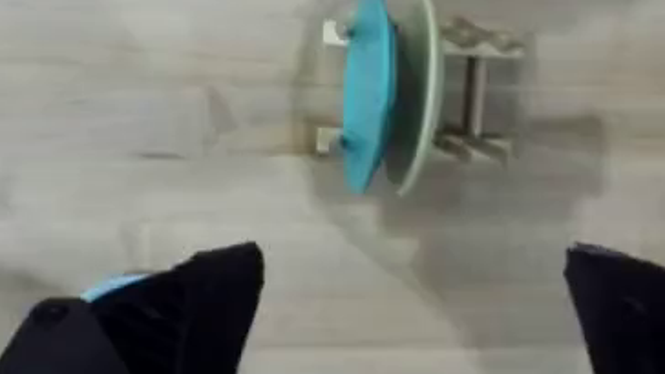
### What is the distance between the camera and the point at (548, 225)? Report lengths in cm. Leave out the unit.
44.8

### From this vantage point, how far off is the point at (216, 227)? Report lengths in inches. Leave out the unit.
18.0

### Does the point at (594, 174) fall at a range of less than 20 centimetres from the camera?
no

